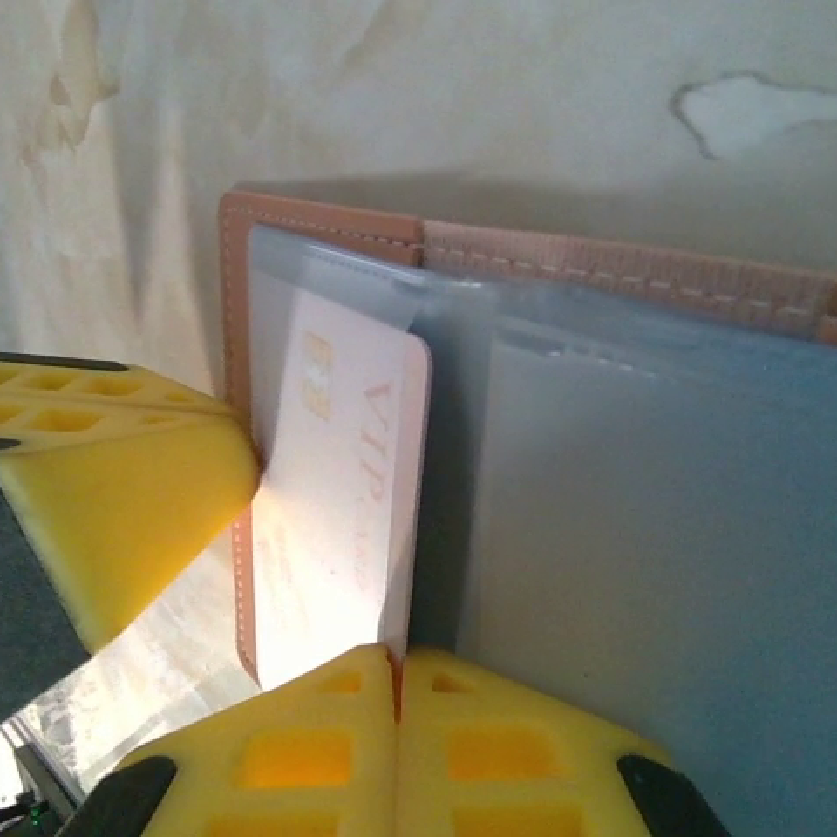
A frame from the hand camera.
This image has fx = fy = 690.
To line the hand up with the white VIP card at (x=340, y=506), how far left or right, and how far up or down, in meters? A rough figure will do. Answer in a sentence.
The horizontal and vertical correction to target the white VIP card at (x=340, y=506) is 0.01 m left and 0.02 m up.
